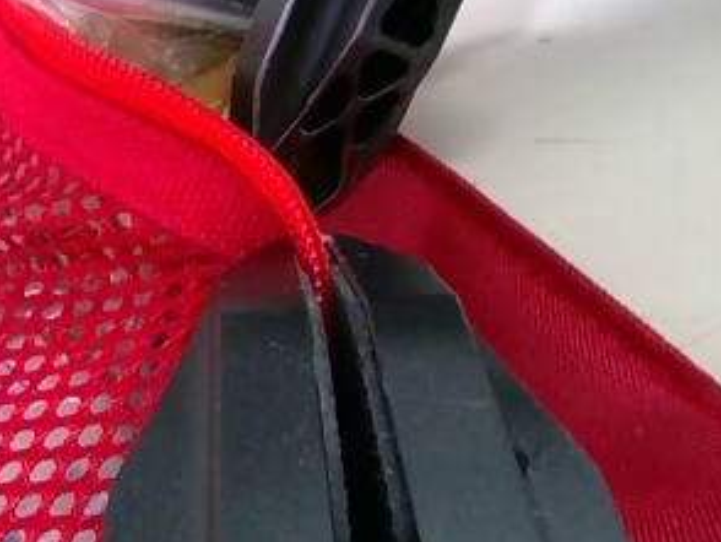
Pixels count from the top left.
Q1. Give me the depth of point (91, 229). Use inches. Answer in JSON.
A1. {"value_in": 5}

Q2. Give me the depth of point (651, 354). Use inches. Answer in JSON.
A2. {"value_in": 5}

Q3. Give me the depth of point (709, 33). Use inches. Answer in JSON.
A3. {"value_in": 7}

